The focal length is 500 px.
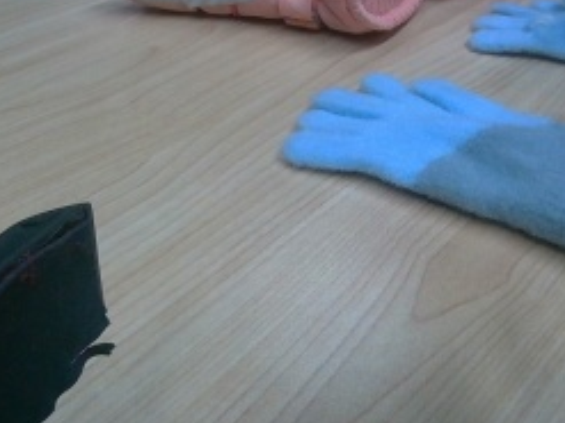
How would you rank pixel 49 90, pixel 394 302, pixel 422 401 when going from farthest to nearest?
pixel 49 90 → pixel 394 302 → pixel 422 401

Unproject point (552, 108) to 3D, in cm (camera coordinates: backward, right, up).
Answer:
(-21.8, 12.1, 4.6)

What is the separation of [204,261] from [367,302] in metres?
0.055

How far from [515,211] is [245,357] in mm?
99

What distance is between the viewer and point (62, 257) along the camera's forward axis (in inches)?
3.02

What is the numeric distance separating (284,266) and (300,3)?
17.4 centimetres

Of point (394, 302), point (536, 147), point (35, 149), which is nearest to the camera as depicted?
point (394, 302)

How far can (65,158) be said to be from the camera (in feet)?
0.708

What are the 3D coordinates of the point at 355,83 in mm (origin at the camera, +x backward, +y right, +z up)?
(-247, 37, 64)

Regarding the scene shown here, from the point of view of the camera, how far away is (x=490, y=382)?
127 mm

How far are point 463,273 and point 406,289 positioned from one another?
20 mm

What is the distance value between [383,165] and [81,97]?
16.5cm

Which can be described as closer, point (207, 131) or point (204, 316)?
point (204, 316)

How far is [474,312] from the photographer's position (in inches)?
5.67

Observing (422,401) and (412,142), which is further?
(412,142)

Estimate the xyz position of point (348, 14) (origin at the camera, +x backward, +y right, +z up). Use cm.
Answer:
(-26.0, 3.5, 10.4)

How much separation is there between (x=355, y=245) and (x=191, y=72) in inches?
6.03

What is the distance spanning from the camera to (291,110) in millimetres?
233

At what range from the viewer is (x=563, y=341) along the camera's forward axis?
0.135m

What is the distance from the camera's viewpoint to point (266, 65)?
0.268 m

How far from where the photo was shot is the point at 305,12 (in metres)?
0.277

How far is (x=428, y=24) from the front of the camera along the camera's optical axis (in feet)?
0.961
